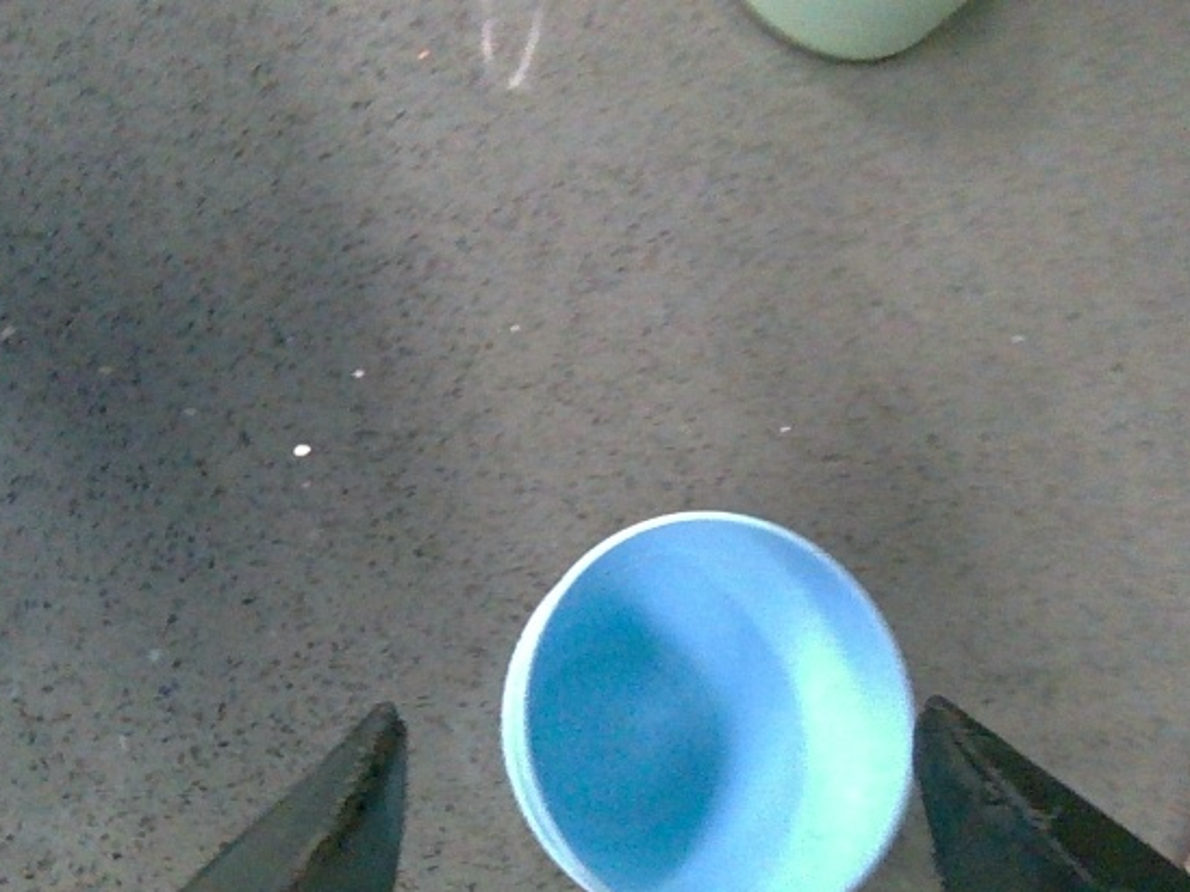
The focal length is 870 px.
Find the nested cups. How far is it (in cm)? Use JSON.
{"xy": [706, 721], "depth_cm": 23.5}
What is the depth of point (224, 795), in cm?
21.8
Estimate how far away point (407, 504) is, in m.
0.249
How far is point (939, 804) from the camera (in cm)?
9.6
